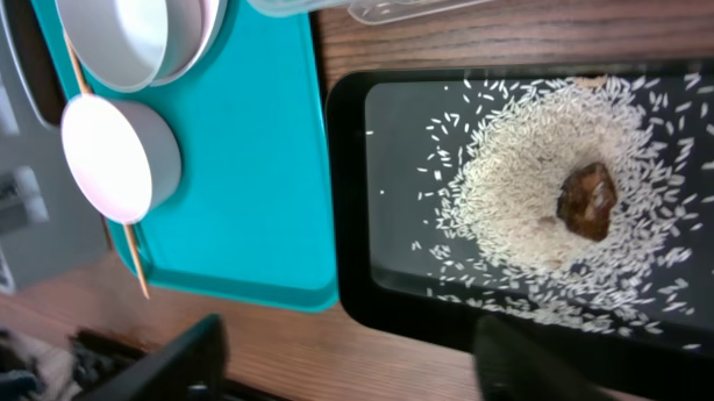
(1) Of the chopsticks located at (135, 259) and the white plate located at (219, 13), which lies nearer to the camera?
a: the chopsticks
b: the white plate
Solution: b
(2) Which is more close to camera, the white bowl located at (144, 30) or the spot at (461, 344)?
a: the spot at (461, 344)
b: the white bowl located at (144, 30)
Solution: a
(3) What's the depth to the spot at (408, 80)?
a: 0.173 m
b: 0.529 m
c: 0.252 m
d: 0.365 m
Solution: c
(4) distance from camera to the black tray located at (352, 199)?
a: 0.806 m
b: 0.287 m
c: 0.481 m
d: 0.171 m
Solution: b
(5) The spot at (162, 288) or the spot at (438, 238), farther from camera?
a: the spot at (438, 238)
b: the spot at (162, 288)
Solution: b
